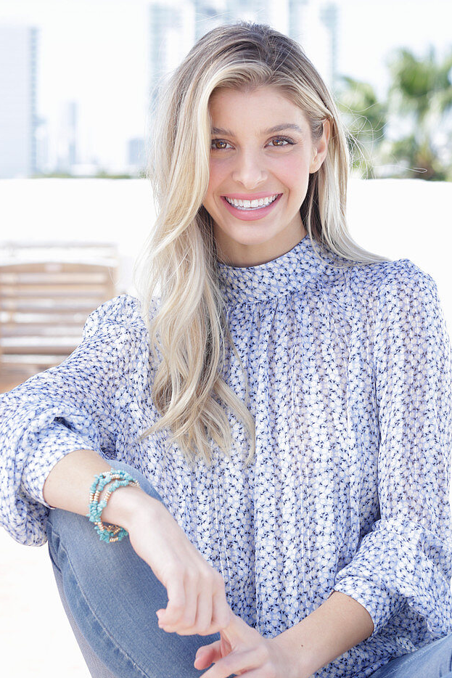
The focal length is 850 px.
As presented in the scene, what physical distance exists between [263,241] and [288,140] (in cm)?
18

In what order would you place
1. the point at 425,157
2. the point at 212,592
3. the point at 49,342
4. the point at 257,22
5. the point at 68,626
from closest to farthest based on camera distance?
the point at 212,592 → the point at 257,22 → the point at 68,626 → the point at 49,342 → the point at 425,157

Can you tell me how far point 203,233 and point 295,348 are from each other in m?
0.29

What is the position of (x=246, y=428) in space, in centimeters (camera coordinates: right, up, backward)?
(3, -15, -142)

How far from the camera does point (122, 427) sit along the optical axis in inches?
58.3

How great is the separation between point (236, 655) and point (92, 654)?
9.5 inches

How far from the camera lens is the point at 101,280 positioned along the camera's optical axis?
4.94 meters

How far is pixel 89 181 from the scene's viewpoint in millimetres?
7185

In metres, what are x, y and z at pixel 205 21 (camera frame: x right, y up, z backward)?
(-0.04, 0.61, -1.62)

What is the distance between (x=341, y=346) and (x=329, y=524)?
0.98 ft

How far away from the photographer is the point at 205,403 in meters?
1.44

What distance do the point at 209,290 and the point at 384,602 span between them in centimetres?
60

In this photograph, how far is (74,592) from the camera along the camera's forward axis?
3.87ft

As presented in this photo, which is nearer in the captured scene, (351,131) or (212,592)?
(212,592)

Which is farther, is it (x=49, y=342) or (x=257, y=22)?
(x=49, y=342)

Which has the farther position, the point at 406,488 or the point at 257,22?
the point at 257,22

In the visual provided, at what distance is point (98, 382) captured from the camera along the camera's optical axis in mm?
1447

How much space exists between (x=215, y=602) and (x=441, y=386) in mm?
500

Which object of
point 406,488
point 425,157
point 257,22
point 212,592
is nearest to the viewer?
point 212,592

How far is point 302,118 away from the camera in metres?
1.45

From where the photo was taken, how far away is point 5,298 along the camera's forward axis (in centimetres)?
479

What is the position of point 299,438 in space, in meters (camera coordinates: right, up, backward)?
(0.12, -0.17, -1.41)

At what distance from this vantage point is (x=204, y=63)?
1408mm
